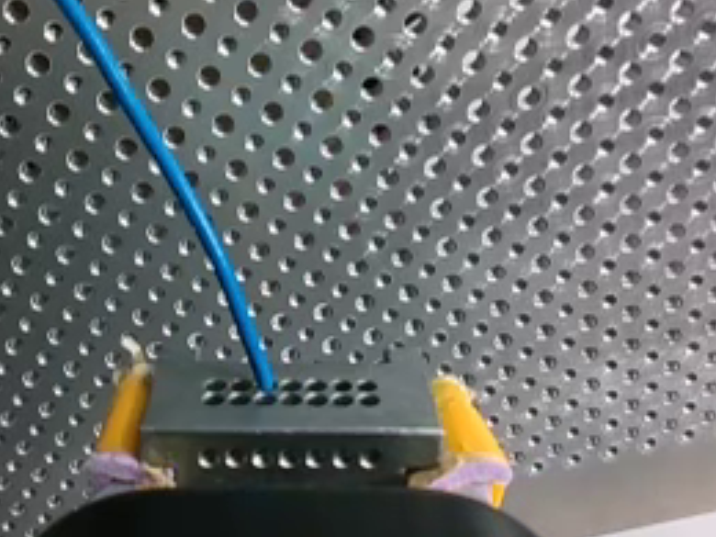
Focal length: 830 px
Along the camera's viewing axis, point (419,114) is 0.335 m out.
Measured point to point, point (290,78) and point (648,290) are 0.200 m apart.
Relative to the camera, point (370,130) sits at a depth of 0.336 m.
